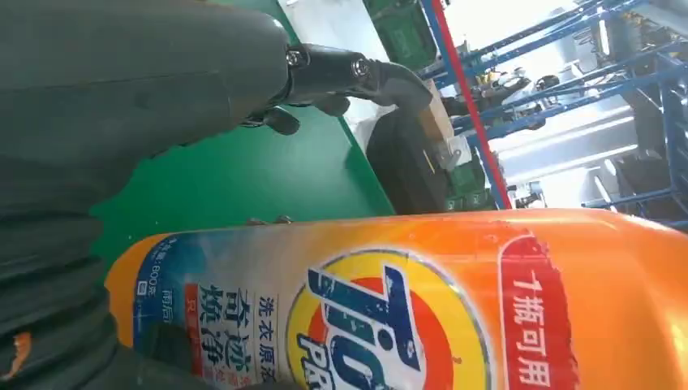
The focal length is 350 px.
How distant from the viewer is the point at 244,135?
0.465 meters

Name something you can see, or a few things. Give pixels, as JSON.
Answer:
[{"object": "labelled bottle", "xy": [406, 309]}]

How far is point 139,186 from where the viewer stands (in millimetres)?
319

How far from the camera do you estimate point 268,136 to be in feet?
1.657
